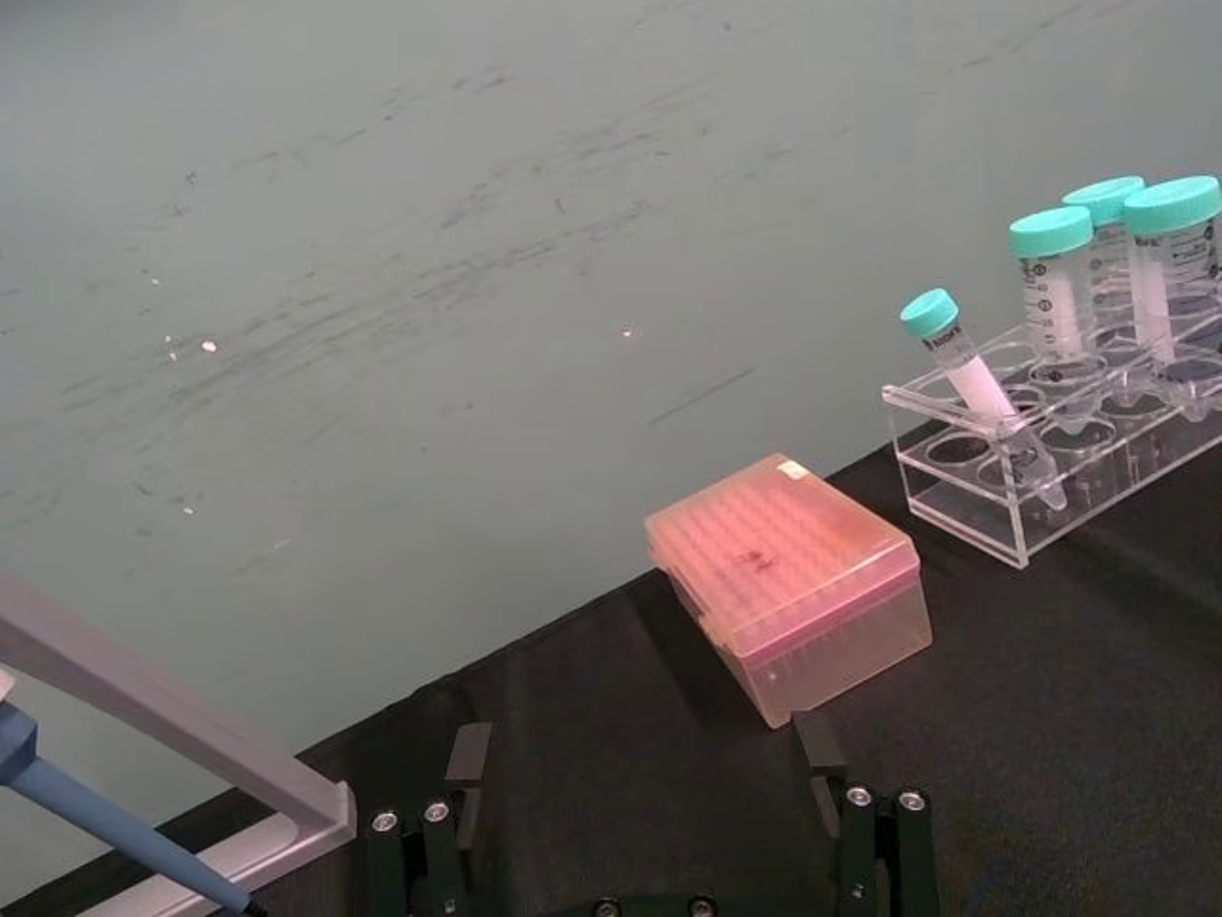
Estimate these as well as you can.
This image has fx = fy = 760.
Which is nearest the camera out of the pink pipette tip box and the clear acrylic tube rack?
the pink pipette tip box
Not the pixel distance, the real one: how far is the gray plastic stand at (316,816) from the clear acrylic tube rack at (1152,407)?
approx. 43.6 cm
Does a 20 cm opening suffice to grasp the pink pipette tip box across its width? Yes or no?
yes
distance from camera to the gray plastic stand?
approx. 33.6 cm
